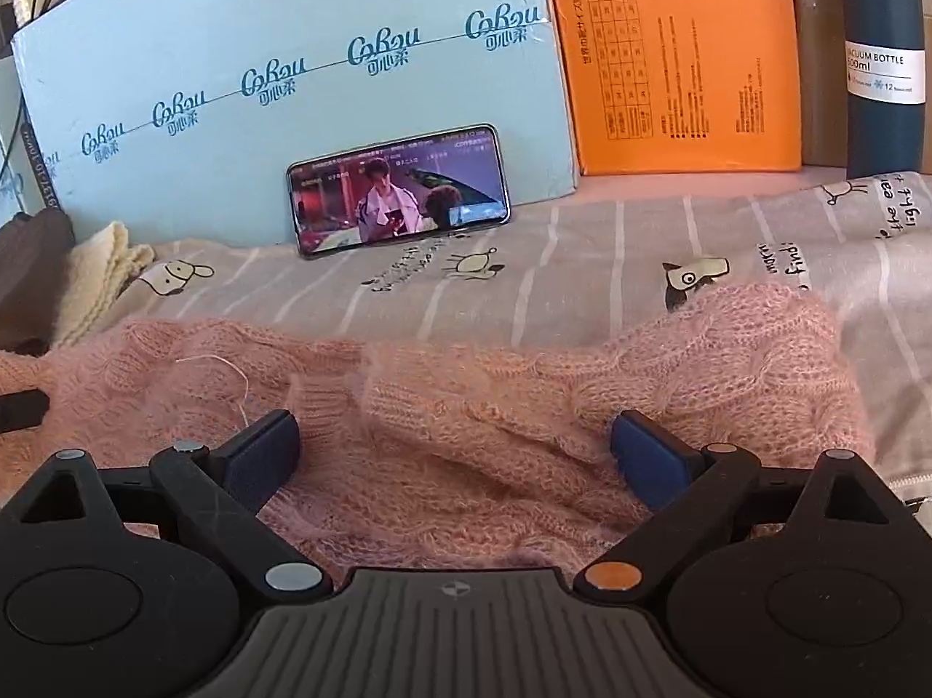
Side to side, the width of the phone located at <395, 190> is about 71mm.
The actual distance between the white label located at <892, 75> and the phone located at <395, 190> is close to 366mm.
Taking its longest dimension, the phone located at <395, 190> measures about 158mm.
